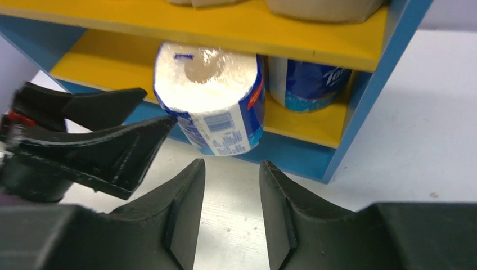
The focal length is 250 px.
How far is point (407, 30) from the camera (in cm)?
14.9
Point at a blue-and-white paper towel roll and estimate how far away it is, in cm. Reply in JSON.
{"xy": [209, 89], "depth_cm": 21.1}
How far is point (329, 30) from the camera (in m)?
0.19
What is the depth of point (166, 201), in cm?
8.3
